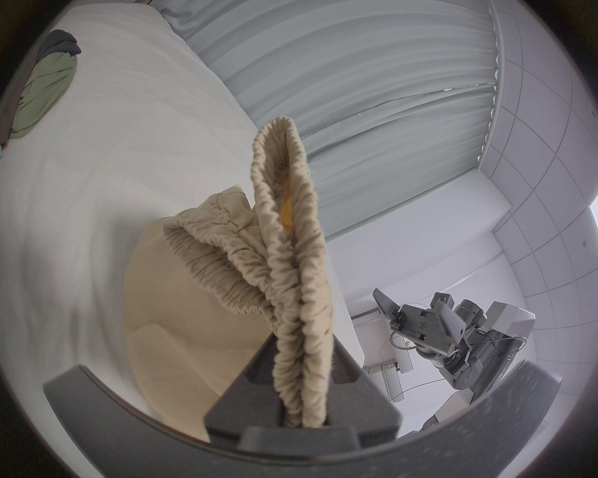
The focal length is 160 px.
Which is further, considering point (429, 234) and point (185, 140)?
point (429, 234)

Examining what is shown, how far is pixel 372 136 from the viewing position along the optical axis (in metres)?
1.100

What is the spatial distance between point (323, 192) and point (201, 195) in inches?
55.12

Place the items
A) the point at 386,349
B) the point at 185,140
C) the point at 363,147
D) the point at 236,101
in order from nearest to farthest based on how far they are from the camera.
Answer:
the point at 185,140 < the point at 236,101 < the point at 363,147 < the point at 386,349

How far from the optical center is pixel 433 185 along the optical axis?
66.13 inches

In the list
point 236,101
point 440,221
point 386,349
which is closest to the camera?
point 236,101

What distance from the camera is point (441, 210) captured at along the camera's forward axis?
1657 mm

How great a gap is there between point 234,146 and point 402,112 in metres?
1.307

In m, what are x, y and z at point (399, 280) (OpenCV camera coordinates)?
(1.426, 0.582, 2.029)

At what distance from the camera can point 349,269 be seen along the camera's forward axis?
2.033 metres

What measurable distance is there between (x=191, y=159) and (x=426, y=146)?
190.5 centimetres

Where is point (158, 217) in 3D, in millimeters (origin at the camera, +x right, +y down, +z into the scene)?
(-183, -29, 169)

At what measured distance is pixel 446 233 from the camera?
5.197 ft

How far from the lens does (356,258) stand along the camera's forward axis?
6.642 feet

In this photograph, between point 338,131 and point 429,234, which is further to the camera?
point 429,234

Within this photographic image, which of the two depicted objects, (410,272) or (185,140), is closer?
(185,140)

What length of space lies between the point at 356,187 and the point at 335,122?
0.699m

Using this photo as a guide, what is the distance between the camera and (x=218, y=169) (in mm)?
337

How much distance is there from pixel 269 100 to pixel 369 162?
3.225 feet

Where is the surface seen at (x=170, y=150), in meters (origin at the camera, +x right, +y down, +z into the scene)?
(-0.226, -0.158, 0.216)

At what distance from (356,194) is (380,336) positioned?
6.685 feet

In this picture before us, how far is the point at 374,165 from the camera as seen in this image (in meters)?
1.339

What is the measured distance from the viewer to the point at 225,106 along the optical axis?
54.3 centimetres
